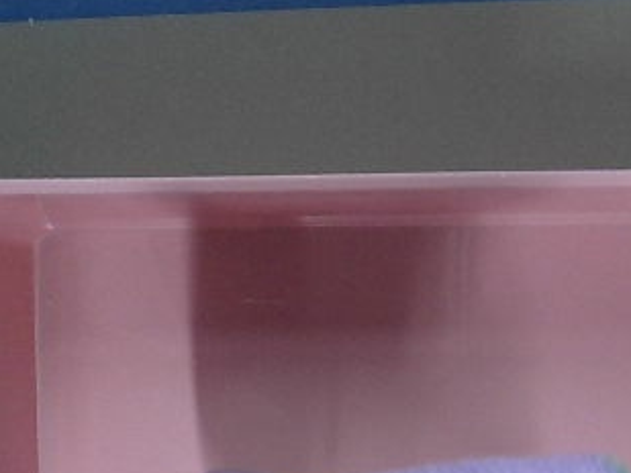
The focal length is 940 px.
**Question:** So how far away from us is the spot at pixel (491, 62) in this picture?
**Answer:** about 0.359 m

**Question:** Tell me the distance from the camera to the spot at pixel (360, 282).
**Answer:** about 0.353 m

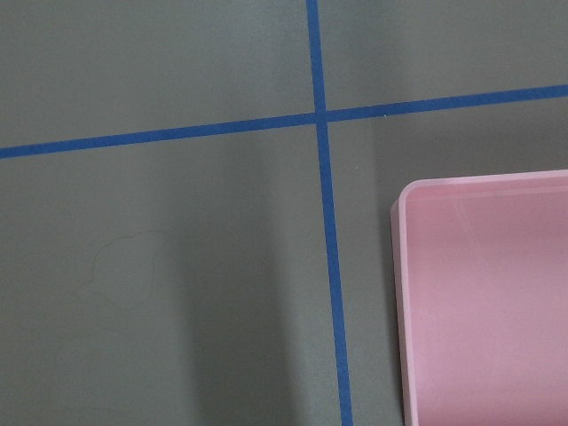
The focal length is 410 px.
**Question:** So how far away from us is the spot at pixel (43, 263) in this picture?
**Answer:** about 0.400 m

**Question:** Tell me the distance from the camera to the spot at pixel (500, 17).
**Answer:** about 0.355 m

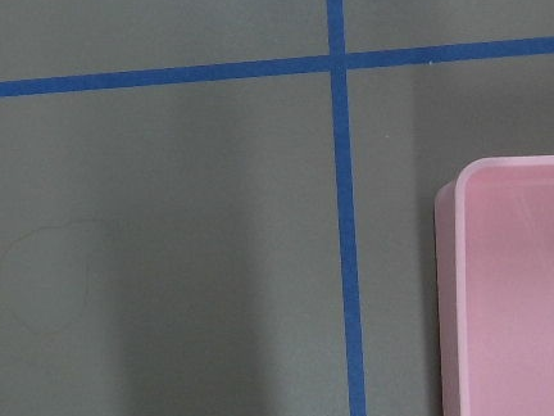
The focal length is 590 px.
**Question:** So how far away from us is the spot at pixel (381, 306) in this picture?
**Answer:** about 0.370 m

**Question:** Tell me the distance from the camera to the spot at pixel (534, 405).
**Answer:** about 0.361 m

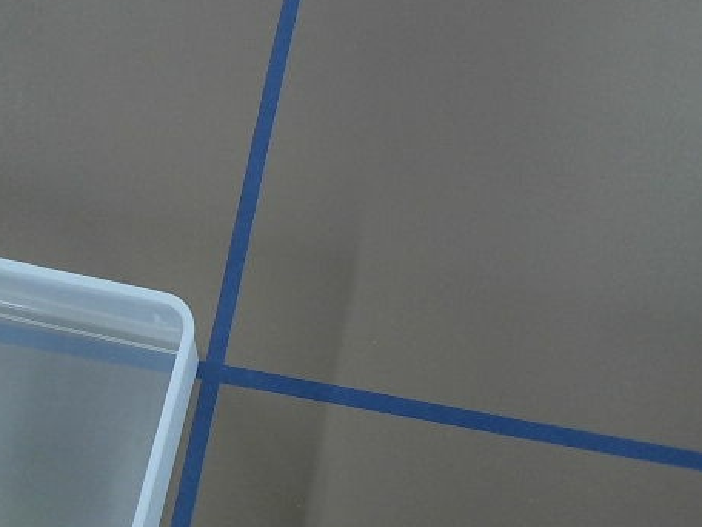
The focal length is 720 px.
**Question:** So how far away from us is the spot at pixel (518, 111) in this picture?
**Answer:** about 0.437 m

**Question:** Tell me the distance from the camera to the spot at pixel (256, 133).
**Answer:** about 0.420 m

